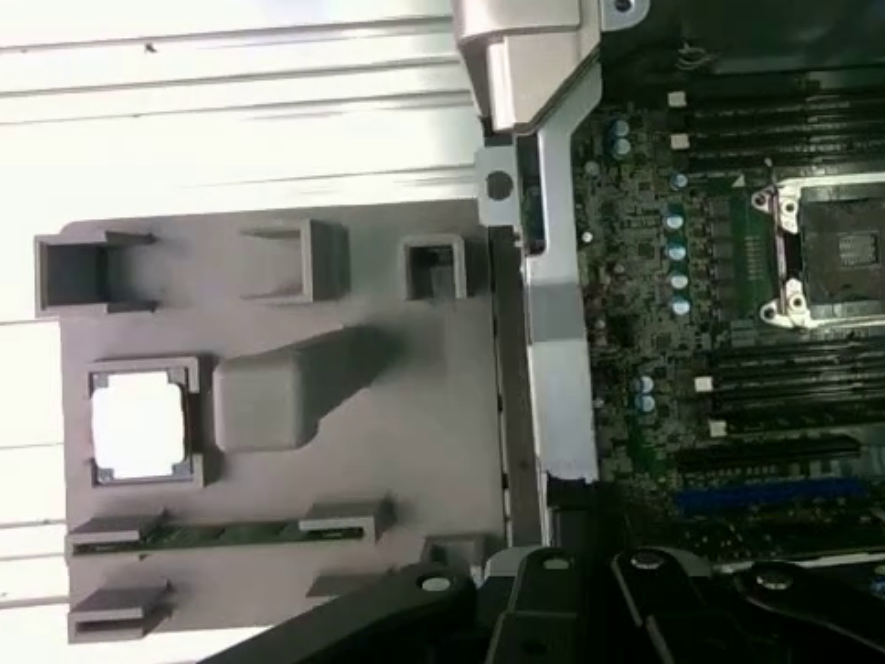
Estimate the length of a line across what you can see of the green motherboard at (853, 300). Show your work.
Physical size ≈ 22.9 cm
Endpoints: (853, 70), (853, 562)
Size in the image = 562 − 70 = 492 px
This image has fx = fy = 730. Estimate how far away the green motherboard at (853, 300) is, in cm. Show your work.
Distance = focal length × physical size ÷ size in the image = 730 × 22.9 ÷ 492 = 34.0 cm
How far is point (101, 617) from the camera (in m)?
0.333
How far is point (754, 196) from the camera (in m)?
0.360
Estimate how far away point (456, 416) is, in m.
0.365
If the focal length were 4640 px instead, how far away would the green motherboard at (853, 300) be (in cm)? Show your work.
Distance = focal length × physical size ÷ size in the image = 4640 × 22.9 ÷ 492 = 216.0 cm
